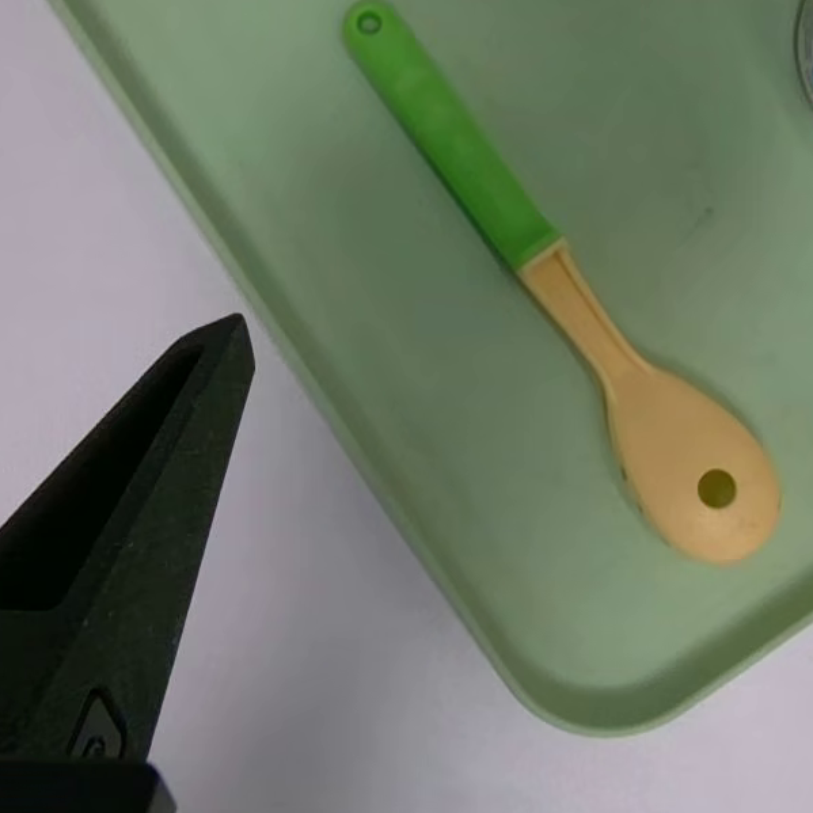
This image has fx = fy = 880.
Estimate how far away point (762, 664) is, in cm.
25.3
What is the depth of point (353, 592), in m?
0.235
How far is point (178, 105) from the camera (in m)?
0.220
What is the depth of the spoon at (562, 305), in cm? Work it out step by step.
Actual size: about 16.8 cm
Opposite edges: (342, 30), (758, 549)
Apparent size = sqrt((758 - 342)^2 + (549 - 30)^2) = 665 px
Depth = focal length * actual size / apparent size = 880 * 16.8 / 665 = 22.2 cm
